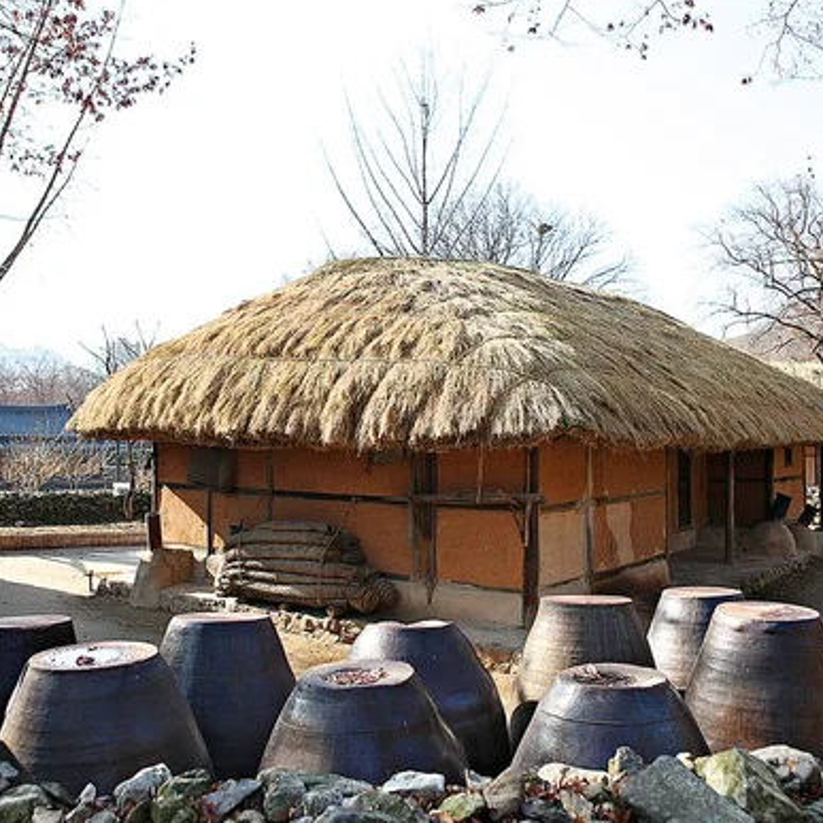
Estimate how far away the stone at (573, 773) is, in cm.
287.5
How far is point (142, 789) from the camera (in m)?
2.637
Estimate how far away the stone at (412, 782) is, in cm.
272.5
